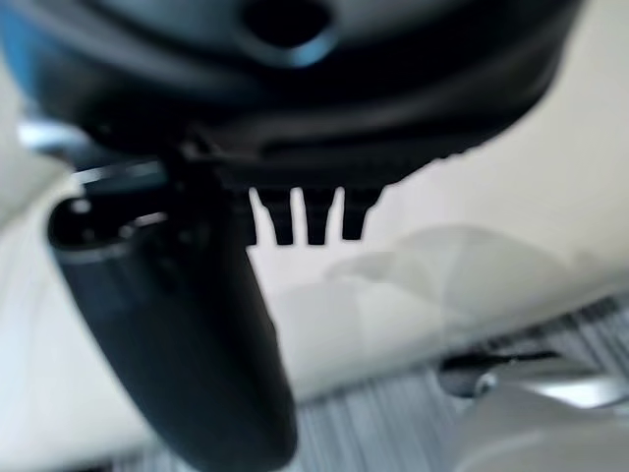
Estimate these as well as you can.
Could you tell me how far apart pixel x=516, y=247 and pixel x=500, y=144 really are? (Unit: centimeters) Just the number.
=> 9.4
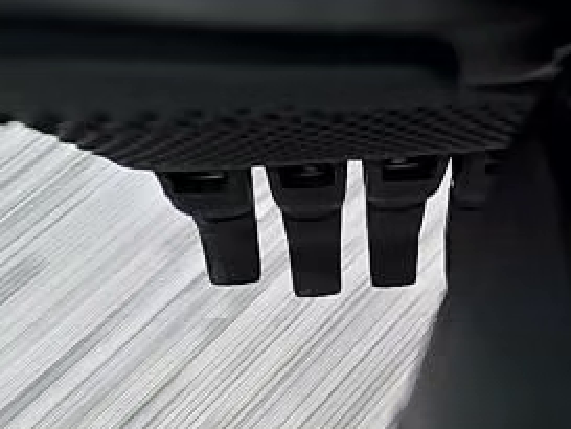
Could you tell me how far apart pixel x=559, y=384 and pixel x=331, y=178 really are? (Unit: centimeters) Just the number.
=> 7.8
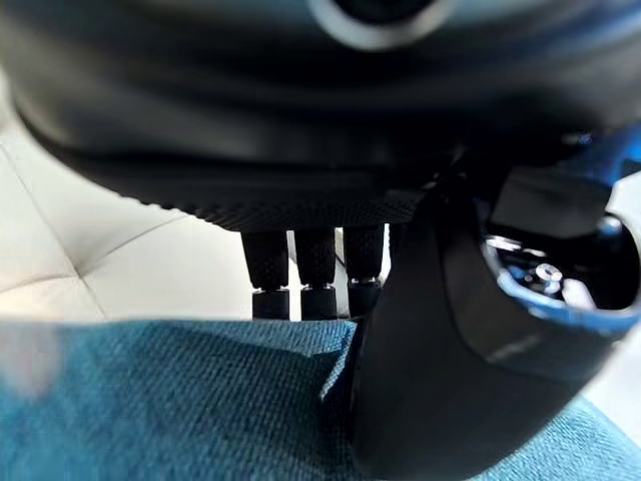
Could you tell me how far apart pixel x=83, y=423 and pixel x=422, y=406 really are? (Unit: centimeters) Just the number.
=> 7.5
